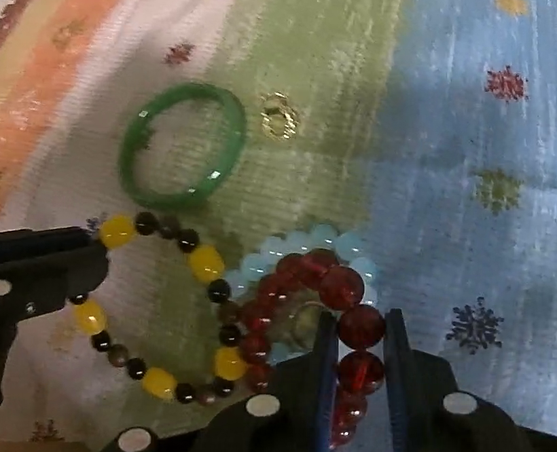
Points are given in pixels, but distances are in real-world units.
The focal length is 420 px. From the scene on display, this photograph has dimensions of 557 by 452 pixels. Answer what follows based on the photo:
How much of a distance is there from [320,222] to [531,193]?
0.093m

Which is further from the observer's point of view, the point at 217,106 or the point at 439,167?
the point at 217,106

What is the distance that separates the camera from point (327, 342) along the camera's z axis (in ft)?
0.342

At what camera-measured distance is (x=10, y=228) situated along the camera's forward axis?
0.762 ft

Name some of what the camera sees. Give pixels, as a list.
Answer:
- red bracelet (361,324)

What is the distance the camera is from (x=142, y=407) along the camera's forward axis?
0.577 ft

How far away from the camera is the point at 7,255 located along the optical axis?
0.125 m

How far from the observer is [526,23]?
0.594 feet

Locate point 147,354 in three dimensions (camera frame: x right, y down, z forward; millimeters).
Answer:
(-64, 59, 184)

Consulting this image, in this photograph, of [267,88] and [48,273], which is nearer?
[48,273]

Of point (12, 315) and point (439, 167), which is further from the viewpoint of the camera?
point (439, 167)

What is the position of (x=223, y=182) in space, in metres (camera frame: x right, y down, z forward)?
(-0.027, -0.021, 0.199)

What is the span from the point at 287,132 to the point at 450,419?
0.510 ft

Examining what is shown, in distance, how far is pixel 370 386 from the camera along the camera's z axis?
113mm

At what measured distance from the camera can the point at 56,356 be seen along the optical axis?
0.639ft

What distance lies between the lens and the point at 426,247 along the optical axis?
0.530 feet

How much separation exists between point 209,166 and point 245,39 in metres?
0.082

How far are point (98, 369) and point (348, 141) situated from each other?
16.5cm
